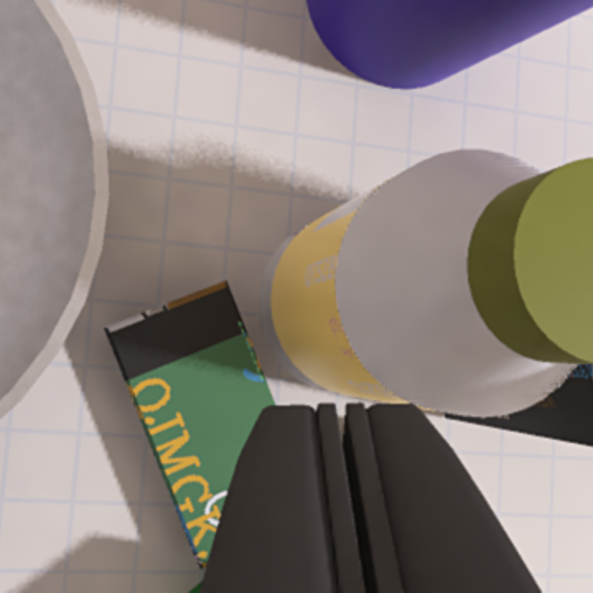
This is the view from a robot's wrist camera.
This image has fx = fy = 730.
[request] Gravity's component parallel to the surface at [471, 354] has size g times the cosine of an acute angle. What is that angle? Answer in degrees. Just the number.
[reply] 29
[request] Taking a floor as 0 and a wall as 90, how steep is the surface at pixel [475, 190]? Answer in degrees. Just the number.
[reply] 61
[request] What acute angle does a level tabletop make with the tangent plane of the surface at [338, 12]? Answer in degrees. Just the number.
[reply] 83
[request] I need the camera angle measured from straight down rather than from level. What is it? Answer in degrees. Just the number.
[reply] 17
